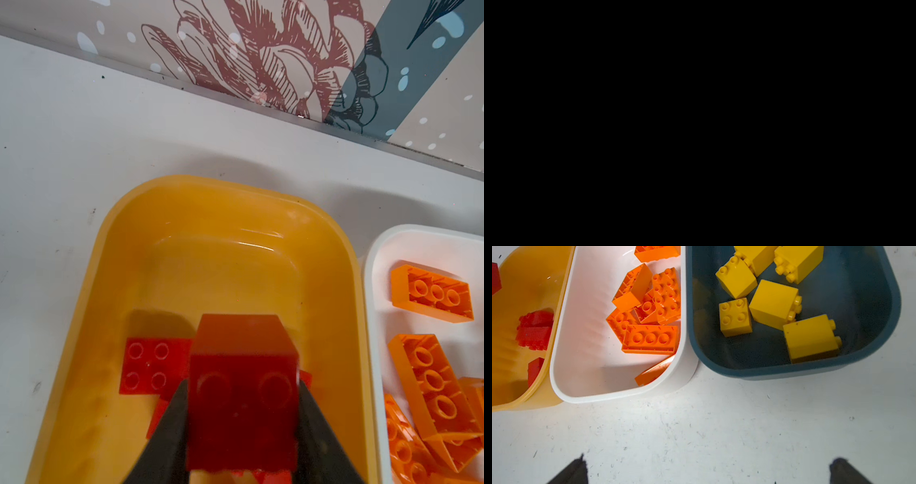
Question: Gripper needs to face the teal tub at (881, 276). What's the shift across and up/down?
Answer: Right: 13.3 centimeters and up: 4.0 centimeters

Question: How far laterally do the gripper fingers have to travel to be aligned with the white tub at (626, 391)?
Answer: Left: 7.2 centimeters

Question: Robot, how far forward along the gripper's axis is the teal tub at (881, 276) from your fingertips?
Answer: Approximately 12.0 centimeters

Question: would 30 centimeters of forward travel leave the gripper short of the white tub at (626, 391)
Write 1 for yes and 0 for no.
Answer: 0

